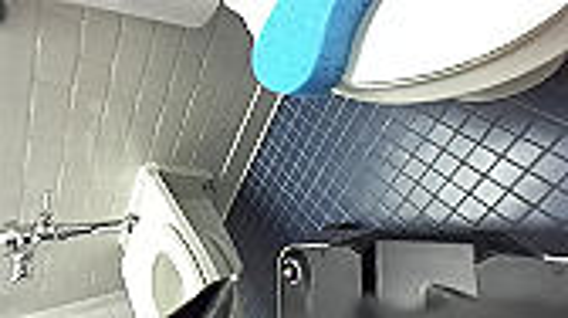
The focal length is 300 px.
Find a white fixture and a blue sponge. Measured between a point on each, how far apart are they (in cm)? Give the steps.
White fixture: pixel (180, 255), depth ≈ 74.7 cm
Blue sponge: pixel (302, 45), depth ≈ 35.3 cm
Gap in the image plane ≈ 46.5 cm
Depth gap = 74.7 - 35.3 = 39.4 cm
Distance = √(gap in the image plane² + depth gap²) = √(46.5² + 39.4²) = 60.9 cm
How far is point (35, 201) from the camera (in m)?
0.82
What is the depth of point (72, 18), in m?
0.65
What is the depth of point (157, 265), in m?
0.92
